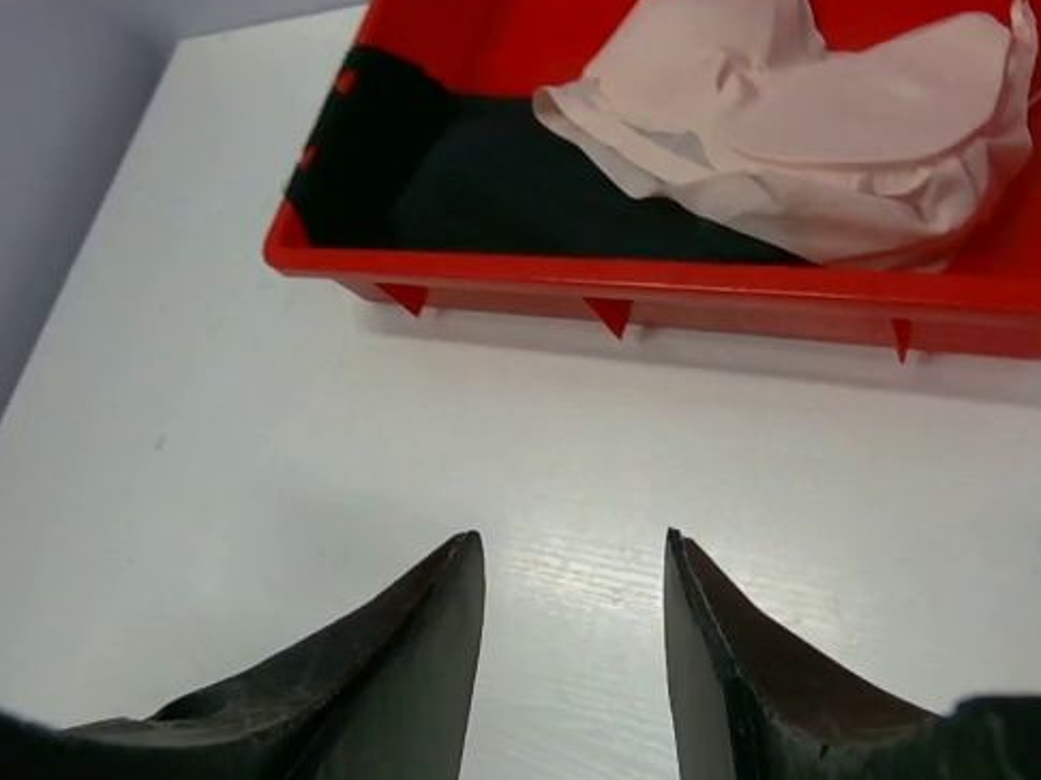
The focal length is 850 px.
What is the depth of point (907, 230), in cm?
34.8
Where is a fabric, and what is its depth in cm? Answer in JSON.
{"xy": [866, 159], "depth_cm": 35.4}
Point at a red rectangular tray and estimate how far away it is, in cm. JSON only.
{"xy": [500, 16], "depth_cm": 59.2}
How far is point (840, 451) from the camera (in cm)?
38.1
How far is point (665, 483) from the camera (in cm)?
41.5
